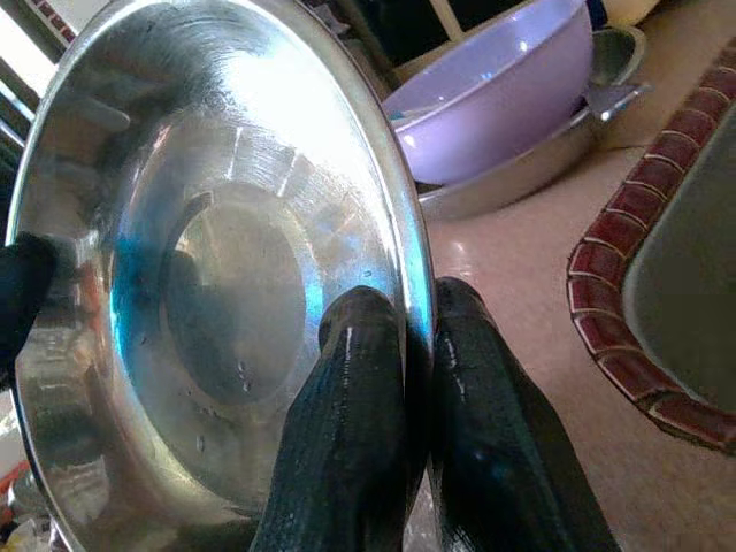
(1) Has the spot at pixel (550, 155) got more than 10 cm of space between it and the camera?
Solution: yes
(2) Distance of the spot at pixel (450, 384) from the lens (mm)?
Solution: Estimated at 66 mm.
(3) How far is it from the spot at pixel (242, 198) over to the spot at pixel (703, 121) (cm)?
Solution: About 21.4 cm.
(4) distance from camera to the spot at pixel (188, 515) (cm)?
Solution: About 15.1 cm.
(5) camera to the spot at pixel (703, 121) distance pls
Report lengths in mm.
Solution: Estimated at 215 mm.
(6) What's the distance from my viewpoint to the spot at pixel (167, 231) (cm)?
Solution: The spot at pixel (167, 231) sits about 16.7 cm away.
